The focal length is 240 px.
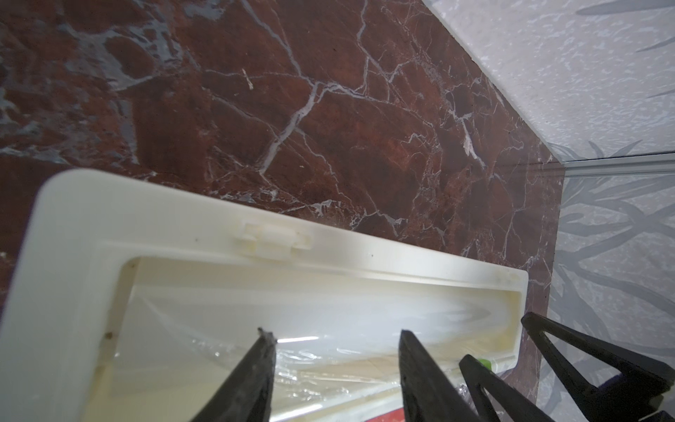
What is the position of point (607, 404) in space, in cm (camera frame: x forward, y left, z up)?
(17.4, -20.1, -13.5)

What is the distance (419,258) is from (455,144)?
0.686 feet

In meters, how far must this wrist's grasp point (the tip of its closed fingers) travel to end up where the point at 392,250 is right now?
0.055

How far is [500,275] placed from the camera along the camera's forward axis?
0.671 ft

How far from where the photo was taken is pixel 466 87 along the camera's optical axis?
30.3 centimetres

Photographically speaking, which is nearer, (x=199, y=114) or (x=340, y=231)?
(x=340, y=231)

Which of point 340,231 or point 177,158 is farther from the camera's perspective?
point 177,158

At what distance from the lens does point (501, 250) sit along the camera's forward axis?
38.7cm

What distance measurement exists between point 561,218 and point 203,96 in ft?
2.745

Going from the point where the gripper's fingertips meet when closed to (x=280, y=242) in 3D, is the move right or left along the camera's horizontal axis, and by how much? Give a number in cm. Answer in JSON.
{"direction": "left", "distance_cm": 2.1}

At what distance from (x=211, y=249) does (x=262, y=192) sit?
9.1cm

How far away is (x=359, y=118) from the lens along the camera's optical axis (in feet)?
0.688

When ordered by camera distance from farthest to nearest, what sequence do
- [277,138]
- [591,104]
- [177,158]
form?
[591,104], [277,138], [177,158]

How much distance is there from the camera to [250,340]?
0.422 feet

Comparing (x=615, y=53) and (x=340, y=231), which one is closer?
(x=340, y=231)

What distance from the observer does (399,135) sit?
238mm

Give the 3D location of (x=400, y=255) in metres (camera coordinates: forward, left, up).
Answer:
(0.134, -0.036, -0.024)

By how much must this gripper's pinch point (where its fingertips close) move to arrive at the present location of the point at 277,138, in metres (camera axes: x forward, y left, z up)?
(0.074, 0.042, 0.098)

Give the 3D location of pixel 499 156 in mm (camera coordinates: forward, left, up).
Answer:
(366, -253, 78)

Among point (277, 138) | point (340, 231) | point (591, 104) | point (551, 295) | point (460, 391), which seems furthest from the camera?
point (551, 295)

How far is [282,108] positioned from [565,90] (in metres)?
0.479

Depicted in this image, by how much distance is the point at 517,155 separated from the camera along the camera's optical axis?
1.323 feet

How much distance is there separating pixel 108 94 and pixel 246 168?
0.073 m

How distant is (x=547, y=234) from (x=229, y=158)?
653 millimetres

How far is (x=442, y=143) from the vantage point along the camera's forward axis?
0.920ft

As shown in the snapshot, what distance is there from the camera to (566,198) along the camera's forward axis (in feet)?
2.048

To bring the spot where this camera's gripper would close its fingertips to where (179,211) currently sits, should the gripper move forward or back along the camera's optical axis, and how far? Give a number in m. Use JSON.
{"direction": "back", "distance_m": 0.023}
